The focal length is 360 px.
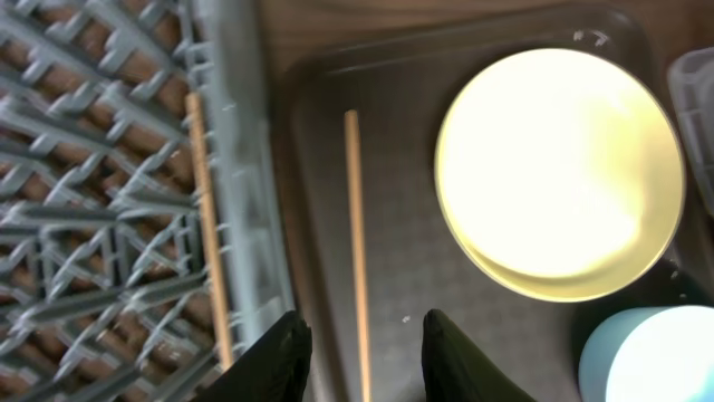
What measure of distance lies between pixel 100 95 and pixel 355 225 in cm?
20.6

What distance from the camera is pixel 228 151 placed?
179 mm

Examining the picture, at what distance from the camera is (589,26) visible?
0.290 m

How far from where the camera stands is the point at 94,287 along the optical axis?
25.0 centimetres

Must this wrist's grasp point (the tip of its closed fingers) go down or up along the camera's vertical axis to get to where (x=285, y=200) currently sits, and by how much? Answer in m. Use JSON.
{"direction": "up", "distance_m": 0.034}

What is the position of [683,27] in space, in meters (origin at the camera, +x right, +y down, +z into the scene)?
(0.269, -0.144, 0.298)

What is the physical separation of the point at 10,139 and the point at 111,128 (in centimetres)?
6.5

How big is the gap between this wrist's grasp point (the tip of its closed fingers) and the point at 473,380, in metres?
0.041

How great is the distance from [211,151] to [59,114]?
10.9 centimetres

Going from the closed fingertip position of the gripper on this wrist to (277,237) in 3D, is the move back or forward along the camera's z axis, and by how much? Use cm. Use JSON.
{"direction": "forward", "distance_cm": 13.4}

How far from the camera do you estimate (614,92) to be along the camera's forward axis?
0.274 metres

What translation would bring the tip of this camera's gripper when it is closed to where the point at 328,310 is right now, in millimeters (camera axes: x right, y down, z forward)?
(-22, 45, 167)

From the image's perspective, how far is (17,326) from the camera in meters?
0.244

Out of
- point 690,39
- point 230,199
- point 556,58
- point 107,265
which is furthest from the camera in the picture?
point 690,39

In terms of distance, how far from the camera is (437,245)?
0.271 m

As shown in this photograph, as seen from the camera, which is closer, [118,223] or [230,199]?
[230,199]

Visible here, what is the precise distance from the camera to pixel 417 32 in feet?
0.934

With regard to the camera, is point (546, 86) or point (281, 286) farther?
point (546, 86)

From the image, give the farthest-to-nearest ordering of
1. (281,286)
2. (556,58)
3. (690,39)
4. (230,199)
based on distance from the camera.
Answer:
(690,39)
(556,58)
(281,286)
(230,199)

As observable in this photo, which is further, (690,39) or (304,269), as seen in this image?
(690,39)

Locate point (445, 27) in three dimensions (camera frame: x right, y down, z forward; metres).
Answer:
(0.068, -0.138, 0.287)

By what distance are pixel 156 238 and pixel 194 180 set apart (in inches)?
1.87

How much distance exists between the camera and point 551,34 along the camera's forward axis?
289 millimetres

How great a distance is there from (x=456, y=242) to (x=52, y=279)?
0.284m

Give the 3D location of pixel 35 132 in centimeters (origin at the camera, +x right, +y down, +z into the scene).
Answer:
(-22.8, -4.9, 25.2)

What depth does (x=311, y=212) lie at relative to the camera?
268mm

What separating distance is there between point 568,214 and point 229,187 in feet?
0.805
